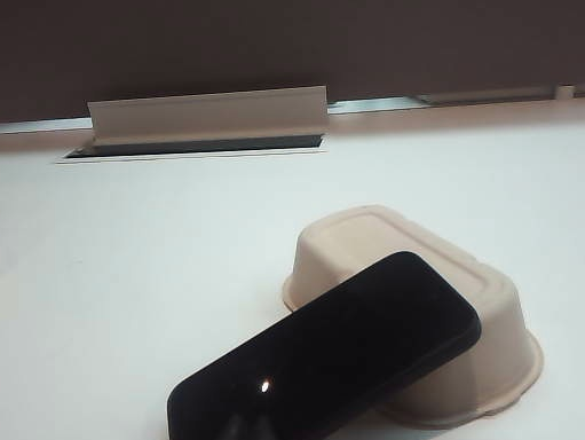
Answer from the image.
- Work out how far point x=404, y=67 is from the camera's viewpoint. Measure in cm. Round it.
- 72 cm
- What's the distance from my viewpoint to point x=431, y=347 in cm? Round it.
- 24 cm
- does point x=368, y=309 sit closer to the lens than point x=191, y=304 does
Return a boolean.
- true
- How far away from the viewer does point x=418, y=423 sit in cm? Round it.
- 28 cm
- Does point x=354, y=345 appear closer to the camera than point x=268, y=127 in this picture? Return a boolean.
- true
- Measure how far point x=404, y=67 and point x=191, y=304 are from each other. Measure in cm. Round it.
- 48 cm
- Find the distance between point x=354, y=345 and point x=268, y=127. Measure in cm. Round it.
- 55 cm
- how far is point x=368, y=309 from point x=431, y=347 in real life
Measure in cm. Round it.
- 4 cm
